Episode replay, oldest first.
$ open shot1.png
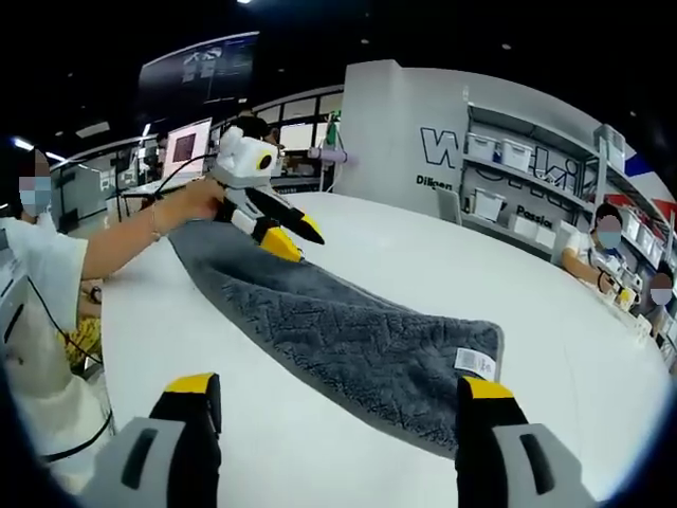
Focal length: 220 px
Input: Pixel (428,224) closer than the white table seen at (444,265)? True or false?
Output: False
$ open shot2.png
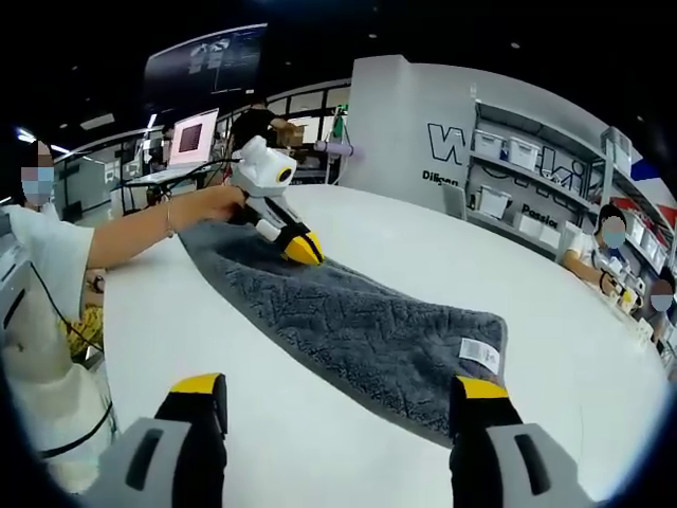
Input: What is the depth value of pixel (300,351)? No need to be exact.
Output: 188 millimeters
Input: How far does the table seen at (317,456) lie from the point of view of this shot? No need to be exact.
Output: 110 millimeters
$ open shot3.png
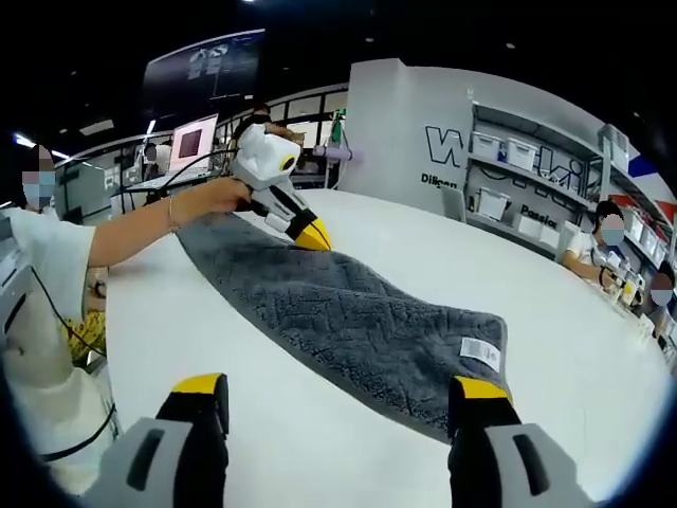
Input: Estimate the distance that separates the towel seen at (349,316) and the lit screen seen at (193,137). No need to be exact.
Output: 980 millimeters
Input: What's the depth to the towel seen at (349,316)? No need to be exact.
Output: 215 millimeters
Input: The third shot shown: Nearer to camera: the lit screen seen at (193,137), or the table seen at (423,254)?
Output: The table
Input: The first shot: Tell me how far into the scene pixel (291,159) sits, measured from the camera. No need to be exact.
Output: 2707 millimeters
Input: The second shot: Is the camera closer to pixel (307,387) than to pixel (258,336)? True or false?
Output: True
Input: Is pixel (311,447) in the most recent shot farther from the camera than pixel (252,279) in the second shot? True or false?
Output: False
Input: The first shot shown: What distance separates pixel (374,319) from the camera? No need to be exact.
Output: 214 millimeters
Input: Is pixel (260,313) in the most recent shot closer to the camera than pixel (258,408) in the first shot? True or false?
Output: False
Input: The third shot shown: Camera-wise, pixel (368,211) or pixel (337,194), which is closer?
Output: Pixel (368,211)
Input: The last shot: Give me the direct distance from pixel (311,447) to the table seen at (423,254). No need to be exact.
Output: 431 millimeters
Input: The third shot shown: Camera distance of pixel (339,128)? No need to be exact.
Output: 2296 millimeters
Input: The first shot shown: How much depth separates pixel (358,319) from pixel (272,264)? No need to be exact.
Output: 128 millimeters
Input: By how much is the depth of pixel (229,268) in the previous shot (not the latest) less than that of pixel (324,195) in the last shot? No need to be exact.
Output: 778 millimeters
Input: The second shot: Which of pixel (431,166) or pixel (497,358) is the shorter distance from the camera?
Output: Pixel (497,358)
